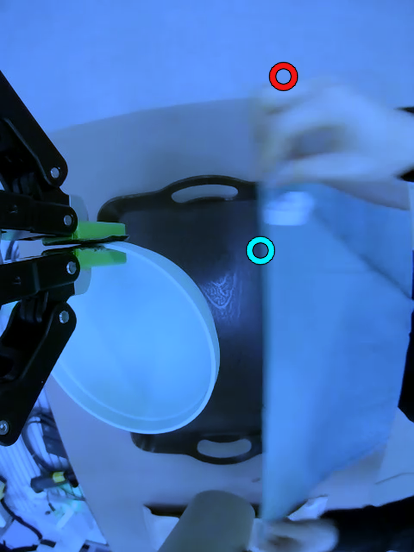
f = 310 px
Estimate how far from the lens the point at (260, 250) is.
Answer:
About 40.5 centimeters from the camera.
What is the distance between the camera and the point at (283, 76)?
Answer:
The camera is 99.0 centimeters from the point at (283, 76).
